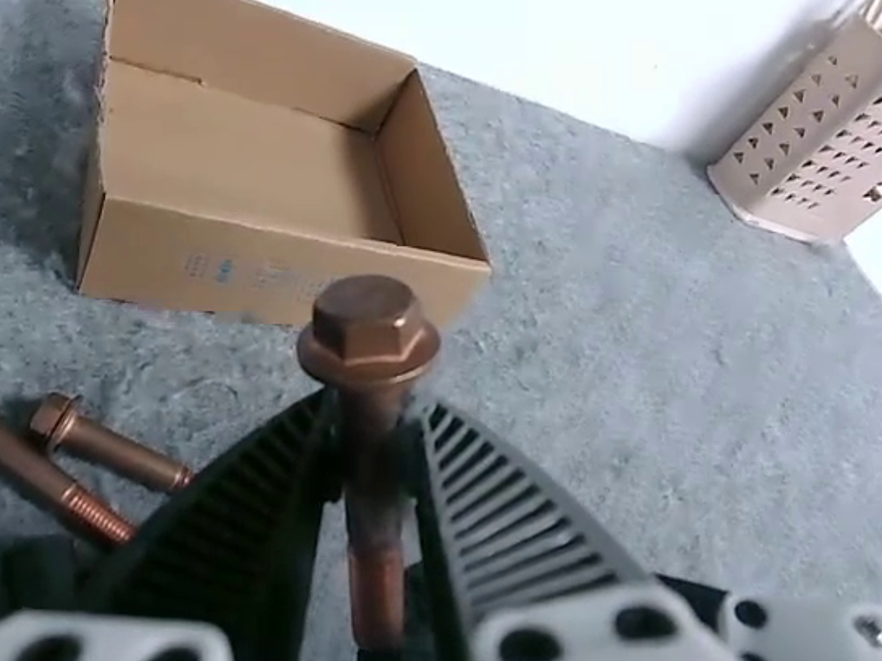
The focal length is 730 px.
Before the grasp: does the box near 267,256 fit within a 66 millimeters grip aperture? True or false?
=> false
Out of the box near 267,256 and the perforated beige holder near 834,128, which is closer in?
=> the box
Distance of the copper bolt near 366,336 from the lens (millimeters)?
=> 98 millimeters
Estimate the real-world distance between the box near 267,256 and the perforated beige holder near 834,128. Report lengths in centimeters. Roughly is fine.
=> 49 centimeters
